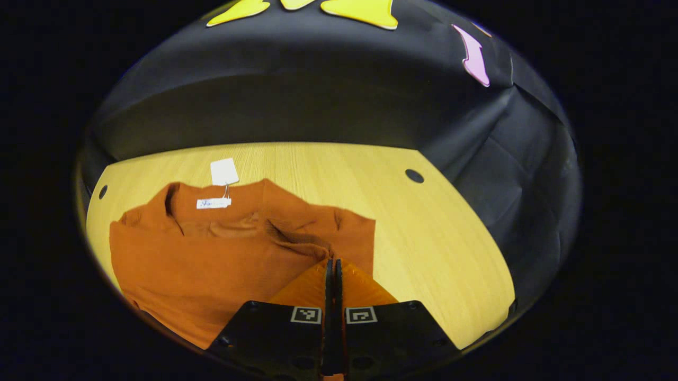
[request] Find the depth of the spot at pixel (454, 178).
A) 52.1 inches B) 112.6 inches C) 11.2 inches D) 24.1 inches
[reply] D
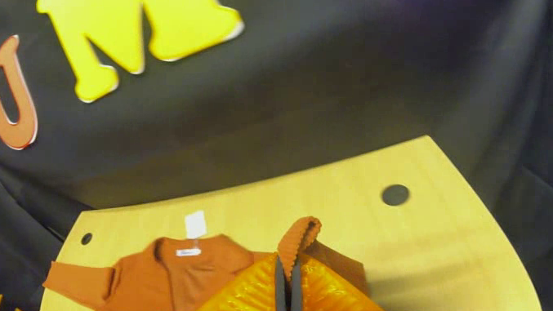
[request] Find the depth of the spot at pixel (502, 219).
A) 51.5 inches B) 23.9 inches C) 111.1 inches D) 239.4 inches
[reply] B
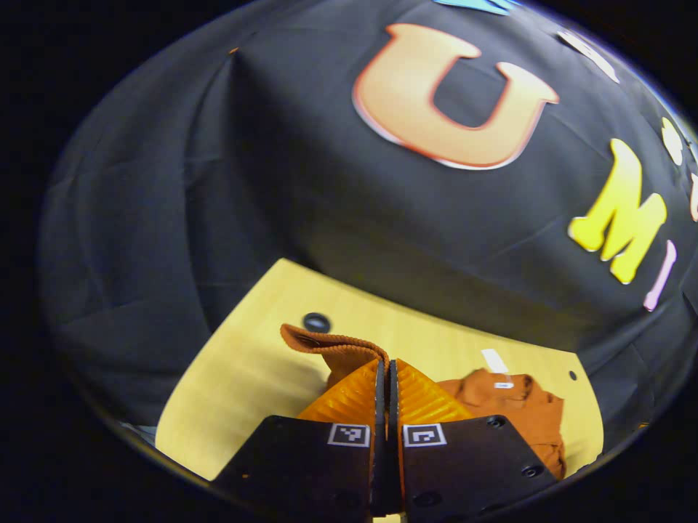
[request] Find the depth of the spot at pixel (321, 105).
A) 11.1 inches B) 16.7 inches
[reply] A
